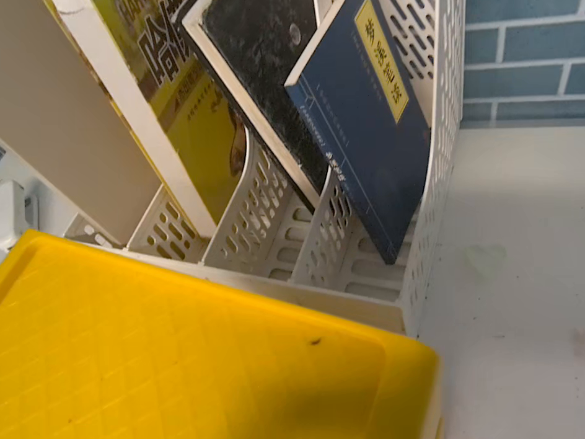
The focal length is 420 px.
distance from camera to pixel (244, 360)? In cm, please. ~12.9 cm
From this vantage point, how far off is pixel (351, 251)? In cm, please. ~40.6 cm
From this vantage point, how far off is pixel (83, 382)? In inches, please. ~5.7 in
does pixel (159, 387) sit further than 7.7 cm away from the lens yep
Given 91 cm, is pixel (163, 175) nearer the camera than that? yep
